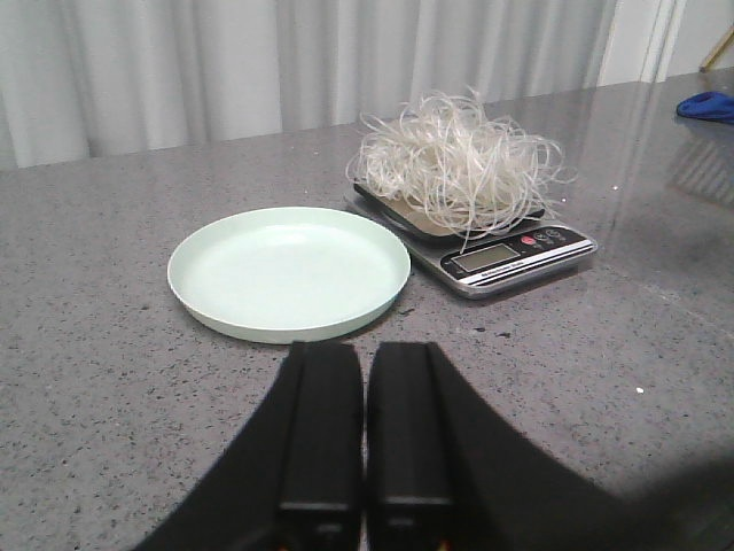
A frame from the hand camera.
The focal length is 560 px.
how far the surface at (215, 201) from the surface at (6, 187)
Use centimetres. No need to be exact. Around 22 centimetres.
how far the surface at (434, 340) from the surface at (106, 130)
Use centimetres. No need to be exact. Around 52 centimetres.
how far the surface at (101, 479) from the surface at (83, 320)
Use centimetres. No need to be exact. Around 15 centimetres.
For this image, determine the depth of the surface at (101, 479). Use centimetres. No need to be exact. It's about 28 centimetres away.
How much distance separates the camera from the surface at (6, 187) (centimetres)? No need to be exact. Maybe 59 centimetres.
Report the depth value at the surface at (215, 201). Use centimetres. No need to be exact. The camera is 58 centimetres from the surface at (215, 201).
